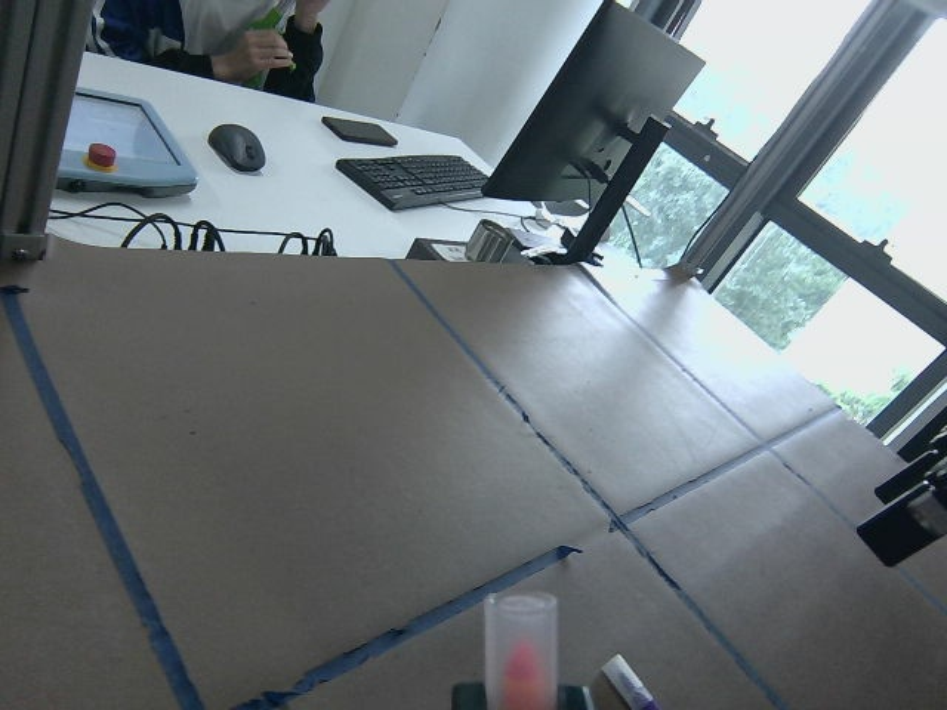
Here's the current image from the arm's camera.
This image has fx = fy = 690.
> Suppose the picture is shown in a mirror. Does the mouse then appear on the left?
No
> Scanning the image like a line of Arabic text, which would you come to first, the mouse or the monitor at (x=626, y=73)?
The monitor
